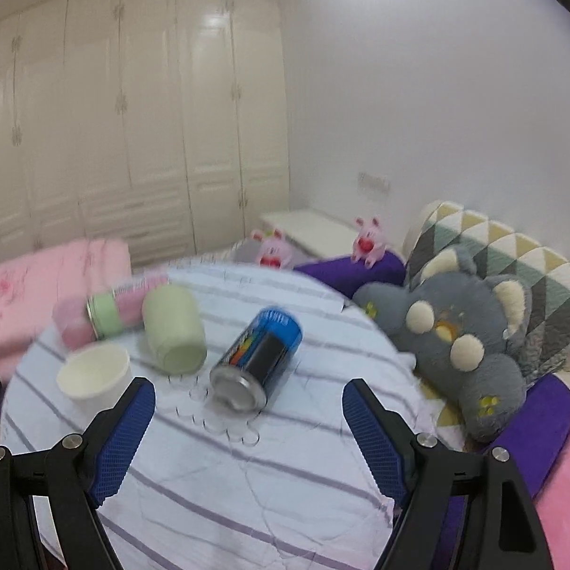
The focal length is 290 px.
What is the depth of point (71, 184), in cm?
160.4
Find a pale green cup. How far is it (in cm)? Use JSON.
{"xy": [175, 331], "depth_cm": 32.3}
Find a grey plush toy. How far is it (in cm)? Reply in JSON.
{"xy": [463, 325], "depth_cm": 59.1}
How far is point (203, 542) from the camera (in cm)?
16.6
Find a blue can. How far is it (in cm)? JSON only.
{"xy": [243, 380], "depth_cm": 26.5}
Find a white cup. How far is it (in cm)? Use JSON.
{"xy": [96, 374], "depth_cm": 25.9}
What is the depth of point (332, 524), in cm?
17.7
